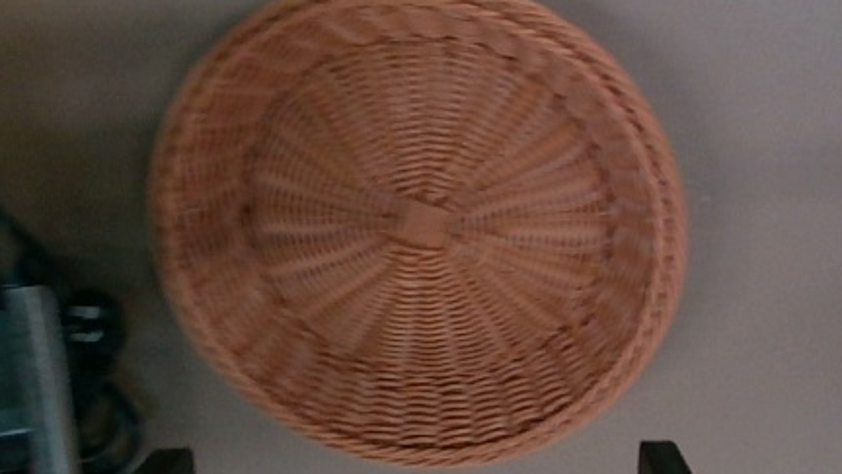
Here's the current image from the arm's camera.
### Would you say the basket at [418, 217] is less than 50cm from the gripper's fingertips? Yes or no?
yes

